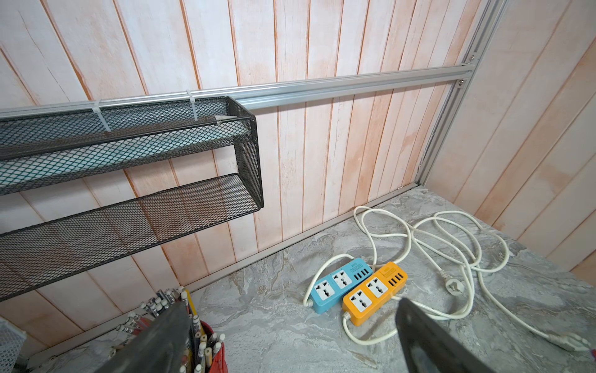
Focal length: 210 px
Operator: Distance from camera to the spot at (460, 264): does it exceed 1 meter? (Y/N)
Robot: N.
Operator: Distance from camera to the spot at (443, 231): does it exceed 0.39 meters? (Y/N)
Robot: Y.
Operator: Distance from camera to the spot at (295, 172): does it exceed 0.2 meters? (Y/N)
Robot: Y.
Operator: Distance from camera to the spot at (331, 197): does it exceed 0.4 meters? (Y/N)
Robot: Y.
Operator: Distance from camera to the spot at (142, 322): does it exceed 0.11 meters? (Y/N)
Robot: Y.
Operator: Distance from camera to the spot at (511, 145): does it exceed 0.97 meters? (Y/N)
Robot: N.
